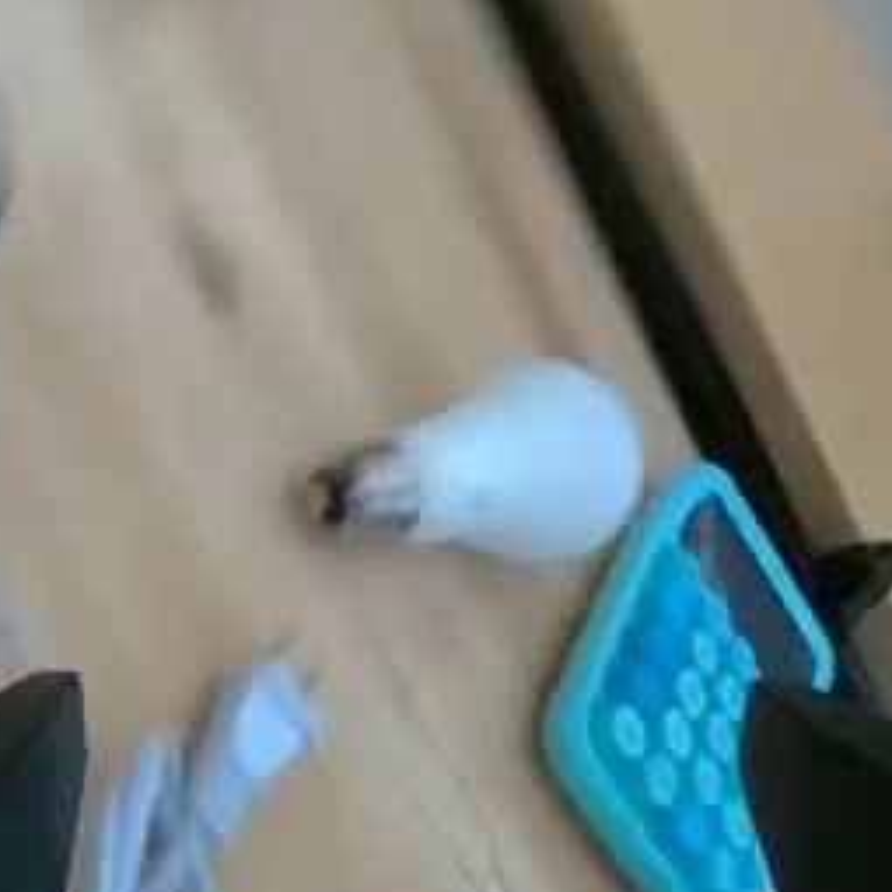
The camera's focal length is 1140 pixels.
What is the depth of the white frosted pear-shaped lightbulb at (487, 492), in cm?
36.0
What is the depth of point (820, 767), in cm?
9.1
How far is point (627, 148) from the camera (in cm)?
52.8
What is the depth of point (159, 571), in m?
0.264
